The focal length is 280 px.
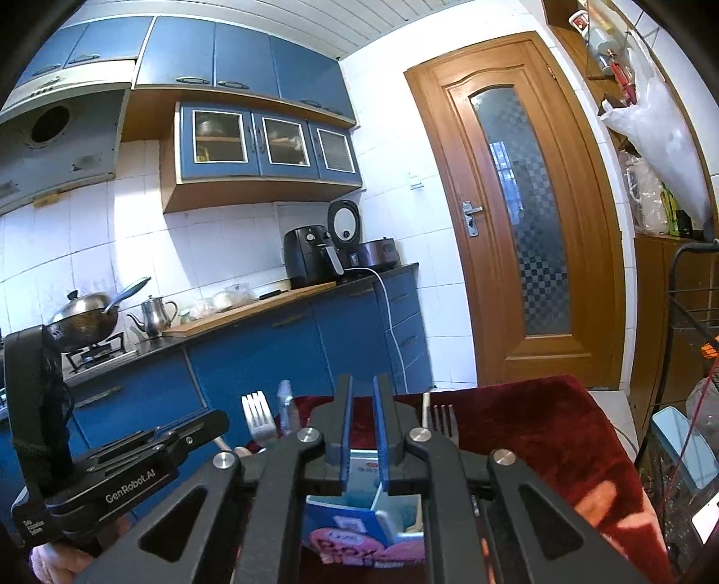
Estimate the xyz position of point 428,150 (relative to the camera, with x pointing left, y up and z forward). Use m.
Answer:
(-0.368, 0.870, 1.275)

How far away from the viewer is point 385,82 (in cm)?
125.3

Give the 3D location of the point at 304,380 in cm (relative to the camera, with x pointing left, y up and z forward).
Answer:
(19.2, -23.6, 91.5)

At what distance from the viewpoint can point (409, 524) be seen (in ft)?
0.730

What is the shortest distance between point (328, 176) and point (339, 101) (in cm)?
57.1

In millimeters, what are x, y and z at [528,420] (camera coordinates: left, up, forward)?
(-243, -156, 322)

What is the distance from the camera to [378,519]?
14.7 centimetres

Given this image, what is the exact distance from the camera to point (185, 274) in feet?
3.456

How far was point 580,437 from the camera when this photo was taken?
23.9 centimetres

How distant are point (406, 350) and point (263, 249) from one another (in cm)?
92.9

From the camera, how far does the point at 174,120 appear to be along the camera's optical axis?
0.722 m

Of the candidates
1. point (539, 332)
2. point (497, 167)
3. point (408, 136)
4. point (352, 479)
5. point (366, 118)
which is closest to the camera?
point (352, 479)

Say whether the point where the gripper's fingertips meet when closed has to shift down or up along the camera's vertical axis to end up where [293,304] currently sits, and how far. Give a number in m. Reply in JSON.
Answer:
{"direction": "up", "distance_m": 0.060}

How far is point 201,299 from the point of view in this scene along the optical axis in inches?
43.48

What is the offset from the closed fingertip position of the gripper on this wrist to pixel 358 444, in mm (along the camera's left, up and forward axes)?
(3, -167, 260)

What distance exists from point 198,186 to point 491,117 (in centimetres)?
137.7

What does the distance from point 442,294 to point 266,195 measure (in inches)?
42.81

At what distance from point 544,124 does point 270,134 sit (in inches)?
51.63

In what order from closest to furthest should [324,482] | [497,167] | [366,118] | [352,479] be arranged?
[324,482] → [352,479] → [497,167] → [366,118]

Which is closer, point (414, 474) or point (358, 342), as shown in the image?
point (414, 474)

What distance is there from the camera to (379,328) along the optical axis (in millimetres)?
1262

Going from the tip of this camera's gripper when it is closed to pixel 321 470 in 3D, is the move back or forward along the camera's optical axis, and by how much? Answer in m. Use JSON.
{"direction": "back", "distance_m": 0.060}

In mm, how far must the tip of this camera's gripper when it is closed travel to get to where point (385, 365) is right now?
1177

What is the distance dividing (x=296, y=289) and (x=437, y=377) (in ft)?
3.369

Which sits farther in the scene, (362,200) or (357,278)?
(362,200)

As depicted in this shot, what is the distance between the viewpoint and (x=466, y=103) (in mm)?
1035

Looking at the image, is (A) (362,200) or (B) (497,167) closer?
(B) (497,167)
